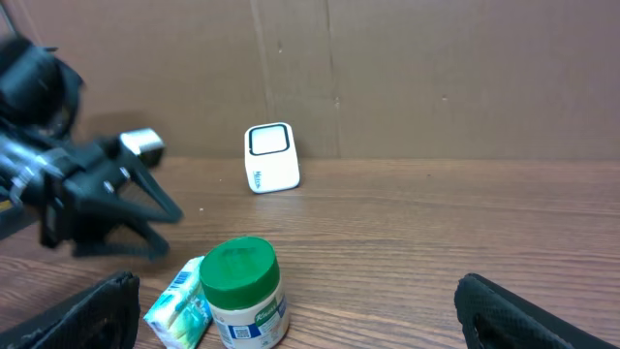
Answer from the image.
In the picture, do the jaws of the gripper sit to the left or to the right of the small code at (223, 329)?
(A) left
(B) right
B

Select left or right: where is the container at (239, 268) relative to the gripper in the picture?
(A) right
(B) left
B

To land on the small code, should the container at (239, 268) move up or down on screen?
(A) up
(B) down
B

